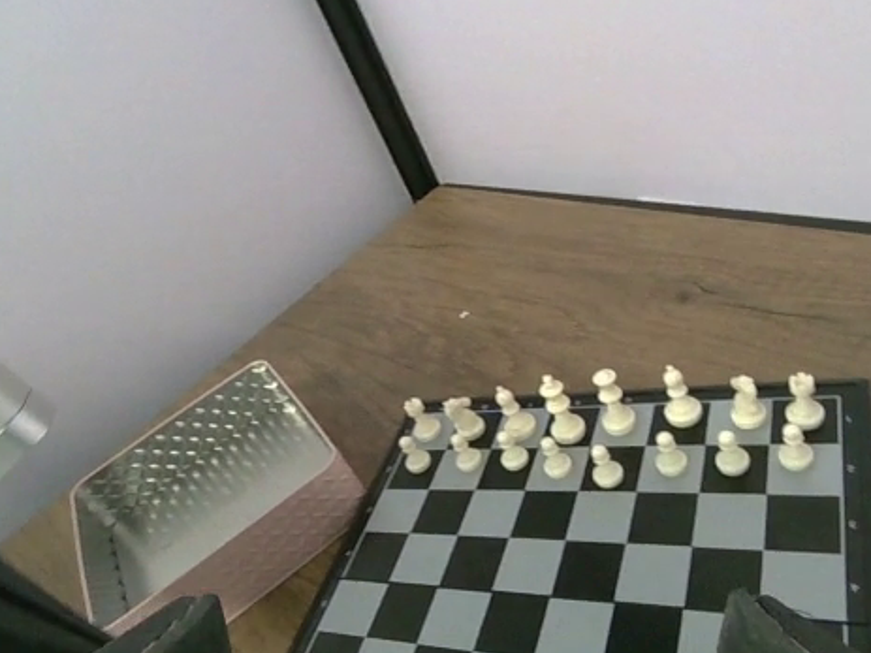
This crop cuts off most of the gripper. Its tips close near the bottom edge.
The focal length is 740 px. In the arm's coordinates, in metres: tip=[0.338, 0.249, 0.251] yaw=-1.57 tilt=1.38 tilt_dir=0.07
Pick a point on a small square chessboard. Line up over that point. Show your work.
Small square chessboard: pixel (505, 610)
Where the gripper would land: below the image
Gap right in the image ≈ -0.063 m
Gap up in the image ≈ 0.162 m
Image right, in the arm's axes = (cos(yaw), sin(yaw)) = (cos(-1.57), sin(-1.57)) = (0.001, -1.000)
Image up, in the arm's axes = (-sin(yaw), cos(yaw)) = (1.000, 0.001)
Move = gap right * image right + gap up * image up = -0.063 * (0.001, -1.000) + 0.162 * (1.000, 0.001) = (0.162, 0.063) m
New position = tip + move = (0.338, 0.249) + (0.162, 0.063) = (0.500, 0.312) m
Distance to move = sqrt(0.162^2 + 0.063^2) = 0.174 m
Lined up before the move (within 0.02 m)? 0.174 >= 0.02, so no
